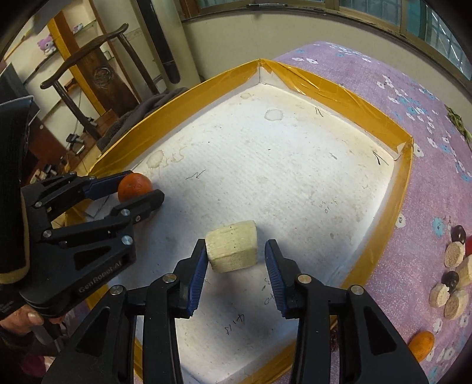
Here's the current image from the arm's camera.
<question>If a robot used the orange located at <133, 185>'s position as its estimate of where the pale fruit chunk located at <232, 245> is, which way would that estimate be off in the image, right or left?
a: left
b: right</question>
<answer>a</answer>
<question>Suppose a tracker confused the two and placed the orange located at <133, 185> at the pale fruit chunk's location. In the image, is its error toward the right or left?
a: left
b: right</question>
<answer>b</answer>
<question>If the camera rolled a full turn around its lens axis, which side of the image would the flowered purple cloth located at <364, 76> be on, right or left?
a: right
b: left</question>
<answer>a</answer>
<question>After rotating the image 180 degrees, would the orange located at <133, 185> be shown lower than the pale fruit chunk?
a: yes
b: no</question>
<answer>a</answer>
